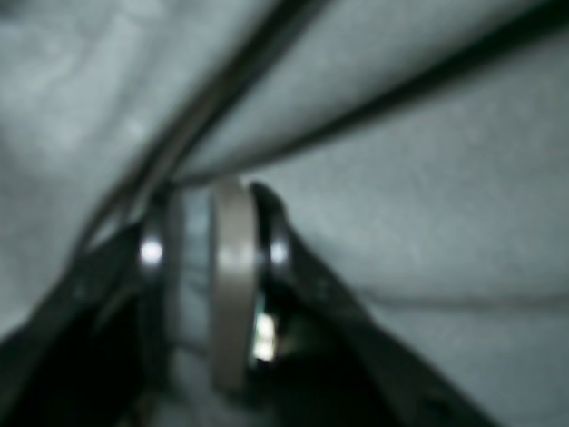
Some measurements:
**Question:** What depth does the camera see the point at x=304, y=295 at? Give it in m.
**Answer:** About 0.087m.

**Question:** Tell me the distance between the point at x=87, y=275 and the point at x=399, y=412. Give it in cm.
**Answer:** About 5.7cm.

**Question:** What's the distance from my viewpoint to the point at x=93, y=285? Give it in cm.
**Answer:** About 8.3cm.

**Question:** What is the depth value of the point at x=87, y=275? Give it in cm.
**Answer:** About 8.6cm.

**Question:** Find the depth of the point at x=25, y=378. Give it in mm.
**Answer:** About 60mm.

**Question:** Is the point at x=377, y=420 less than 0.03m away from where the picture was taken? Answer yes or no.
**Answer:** No.

